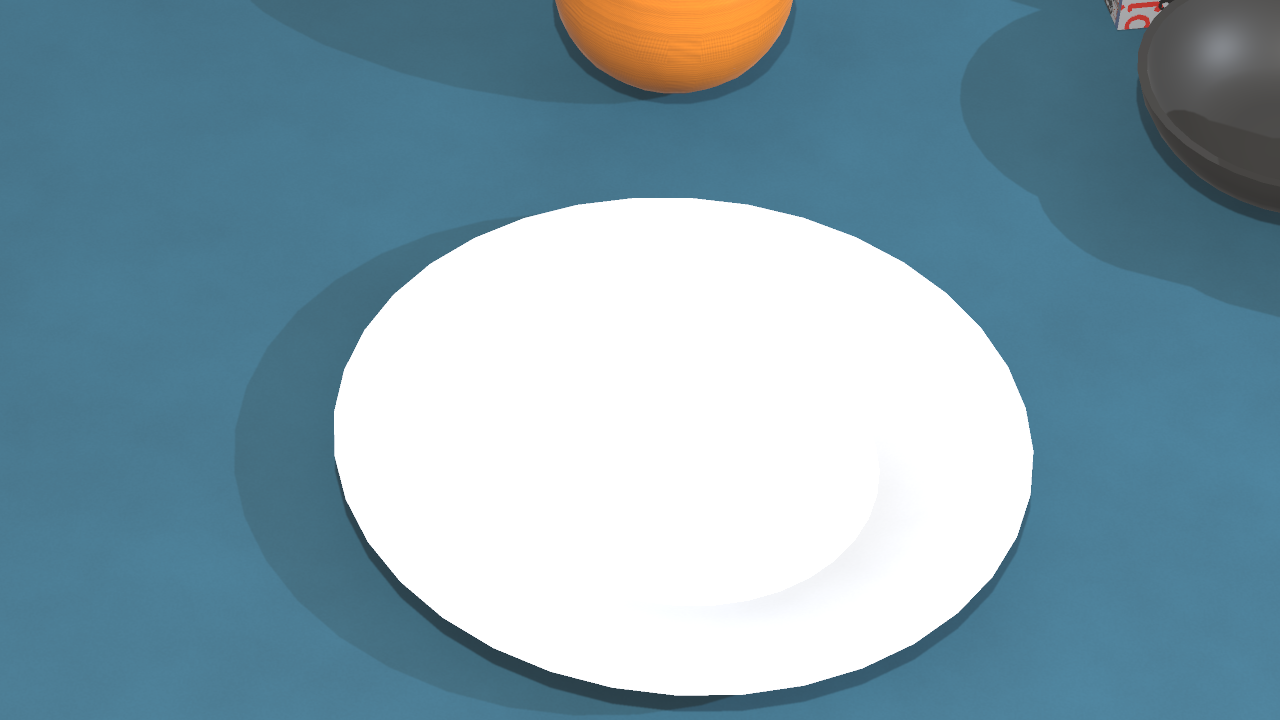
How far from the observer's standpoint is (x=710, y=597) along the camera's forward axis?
3.730 ft

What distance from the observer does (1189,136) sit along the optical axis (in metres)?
1.283

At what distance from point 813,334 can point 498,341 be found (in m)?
0.093

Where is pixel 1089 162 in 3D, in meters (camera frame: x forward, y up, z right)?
(1.282, 0.061, 0.140)

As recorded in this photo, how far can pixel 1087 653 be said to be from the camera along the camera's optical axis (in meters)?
1.135

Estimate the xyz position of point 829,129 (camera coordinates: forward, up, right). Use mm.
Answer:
(1287, 72, 59)

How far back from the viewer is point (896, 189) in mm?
1269

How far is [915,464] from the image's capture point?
1.172 metres

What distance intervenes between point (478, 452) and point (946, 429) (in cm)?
13.4

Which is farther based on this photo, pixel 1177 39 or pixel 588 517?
pixel 1177 39

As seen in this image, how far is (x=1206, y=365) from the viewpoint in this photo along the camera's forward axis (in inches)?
48.01

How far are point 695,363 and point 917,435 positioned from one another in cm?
7.0

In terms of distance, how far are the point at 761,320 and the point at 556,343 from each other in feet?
0.201

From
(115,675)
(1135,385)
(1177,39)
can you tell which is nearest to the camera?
(115,675)

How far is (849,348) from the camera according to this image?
1205 millimetres

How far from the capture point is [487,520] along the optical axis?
115.1 centimetres

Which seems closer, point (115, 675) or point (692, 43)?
point (115, 675)

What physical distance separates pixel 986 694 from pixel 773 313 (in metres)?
0.150

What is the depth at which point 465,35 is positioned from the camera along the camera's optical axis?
1.311 m

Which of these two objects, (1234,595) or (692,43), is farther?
(692,43)

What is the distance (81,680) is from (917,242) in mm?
300

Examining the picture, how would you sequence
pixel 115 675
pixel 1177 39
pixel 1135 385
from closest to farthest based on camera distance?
1. pixel 115 675
2. pixel 1135 385
3. pixel 1177 39

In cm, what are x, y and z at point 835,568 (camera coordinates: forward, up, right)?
(114.6, -5.8, 5.4)
